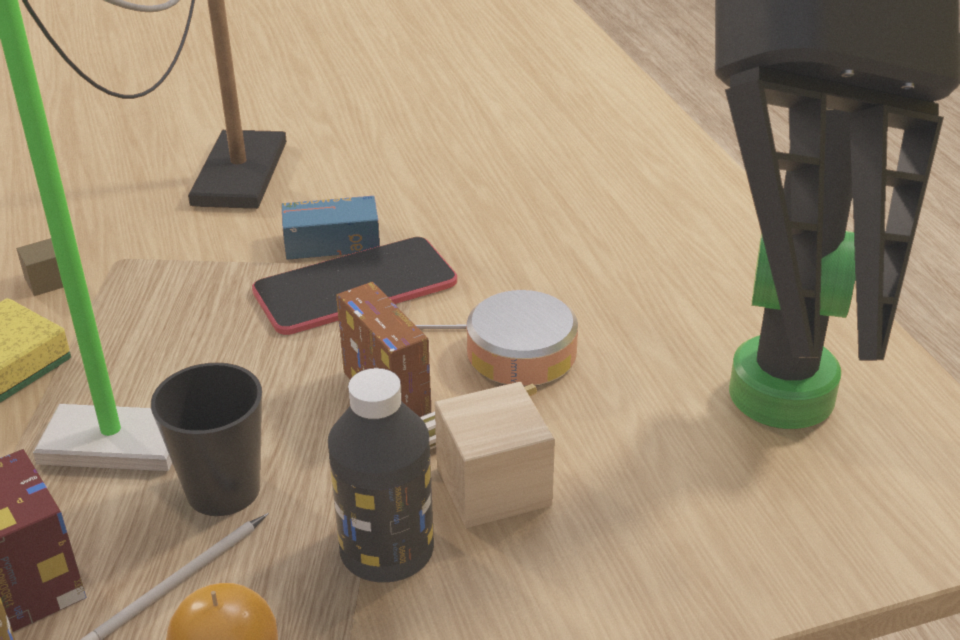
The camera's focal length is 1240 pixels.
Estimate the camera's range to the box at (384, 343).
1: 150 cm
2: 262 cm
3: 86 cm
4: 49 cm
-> 3
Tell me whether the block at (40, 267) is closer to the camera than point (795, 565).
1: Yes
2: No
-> 2
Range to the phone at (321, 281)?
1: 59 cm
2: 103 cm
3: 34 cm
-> 2
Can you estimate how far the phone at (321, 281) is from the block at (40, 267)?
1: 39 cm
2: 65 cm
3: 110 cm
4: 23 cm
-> 4
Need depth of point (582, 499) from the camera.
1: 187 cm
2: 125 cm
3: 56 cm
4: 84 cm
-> 4
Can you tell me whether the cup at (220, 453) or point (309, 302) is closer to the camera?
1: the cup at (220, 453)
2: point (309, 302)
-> 1
